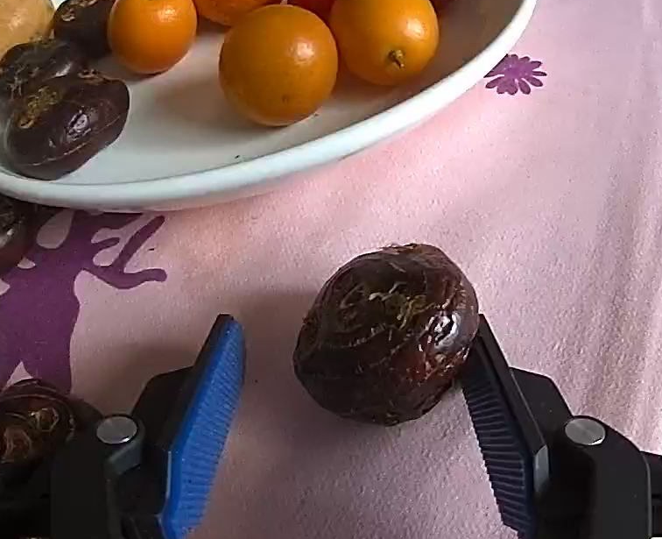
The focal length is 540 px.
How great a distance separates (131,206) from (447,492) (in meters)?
0.100

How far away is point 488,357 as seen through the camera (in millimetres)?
99

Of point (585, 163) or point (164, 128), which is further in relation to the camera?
point (164, 128)

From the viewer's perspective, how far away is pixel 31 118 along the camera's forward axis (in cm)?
14.8

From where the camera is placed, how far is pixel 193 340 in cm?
14.2

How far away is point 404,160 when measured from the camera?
0.165m

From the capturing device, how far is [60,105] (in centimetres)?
15.0

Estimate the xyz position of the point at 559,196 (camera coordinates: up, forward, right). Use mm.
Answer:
(20, 149, 68)

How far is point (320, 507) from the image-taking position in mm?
115

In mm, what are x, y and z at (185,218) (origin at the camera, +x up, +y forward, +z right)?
(15, 164, -45)

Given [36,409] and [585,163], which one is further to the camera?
[585,163]

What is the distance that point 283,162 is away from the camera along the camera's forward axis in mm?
122

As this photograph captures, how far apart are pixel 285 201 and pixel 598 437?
0.115m

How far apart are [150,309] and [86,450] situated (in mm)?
78

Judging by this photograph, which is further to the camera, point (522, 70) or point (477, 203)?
point (522, 70)

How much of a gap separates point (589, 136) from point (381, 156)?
70 mm

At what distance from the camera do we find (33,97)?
0.518 ft

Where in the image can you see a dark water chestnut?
[385,333]
